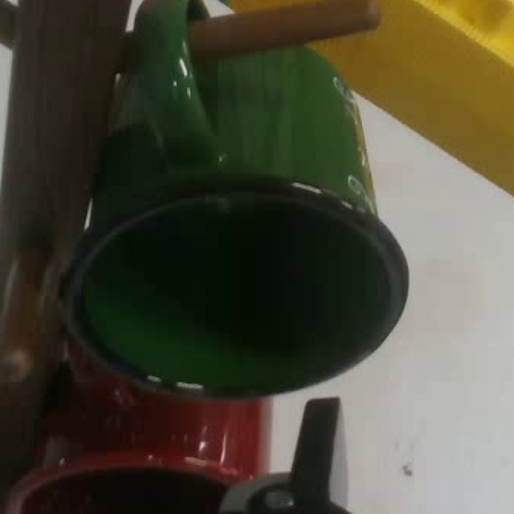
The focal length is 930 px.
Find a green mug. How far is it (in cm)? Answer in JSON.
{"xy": [240, 270], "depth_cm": 31.0}
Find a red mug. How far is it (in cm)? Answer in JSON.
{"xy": [123, 451], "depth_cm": 30.7}
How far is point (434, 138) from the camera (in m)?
0.947
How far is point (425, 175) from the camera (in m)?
0.613
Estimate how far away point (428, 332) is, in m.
0.541
